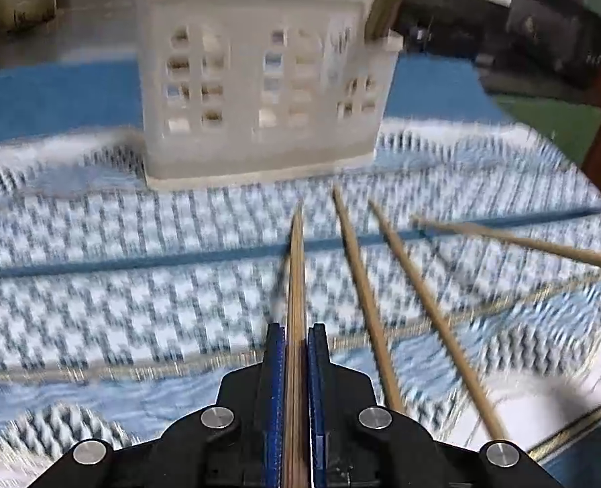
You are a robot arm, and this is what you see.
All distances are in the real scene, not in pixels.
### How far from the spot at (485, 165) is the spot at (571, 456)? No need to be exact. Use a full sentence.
The 3D distance between the spot at (571, 456) and the spot at (485, 165) comes to 11 inches.

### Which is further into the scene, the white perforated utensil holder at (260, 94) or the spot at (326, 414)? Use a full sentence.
In terms of distance to the camera, between the white perforated utensil holder at (260, 94) and the spot at (326, 414) the larger belongs to the white perforated utensil holder at (260, 94).

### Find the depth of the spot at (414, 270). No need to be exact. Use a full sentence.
The camera is separated from the spot at (414, 270) by 10 inches.

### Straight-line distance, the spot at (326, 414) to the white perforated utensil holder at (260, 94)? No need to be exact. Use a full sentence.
The direct distance between the spot at (326, 414) and the white perforated utensil holder at (260, 94) works out to 9 inches.

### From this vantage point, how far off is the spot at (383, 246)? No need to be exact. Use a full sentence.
The distance between the lens and the spot at (383, 246) is 11 inches.

